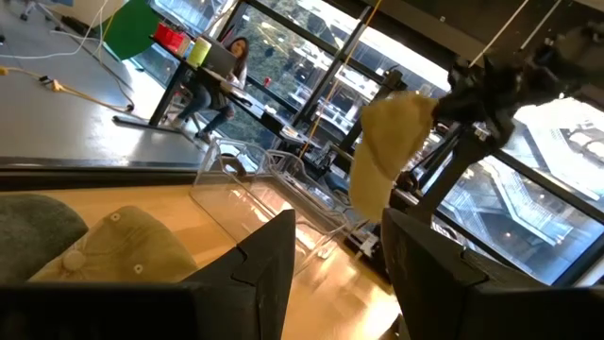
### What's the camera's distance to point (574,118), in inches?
Close to 108.3 in.

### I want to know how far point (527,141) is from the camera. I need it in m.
Somewhere near 2.922 m.

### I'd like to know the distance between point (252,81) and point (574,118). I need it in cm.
About 334.2 cm, straight-line.

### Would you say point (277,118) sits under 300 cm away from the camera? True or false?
true

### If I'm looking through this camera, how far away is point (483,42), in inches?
109.0 in or so.

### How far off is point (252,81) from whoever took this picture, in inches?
Roughly 149.7 in from the viewpoint.

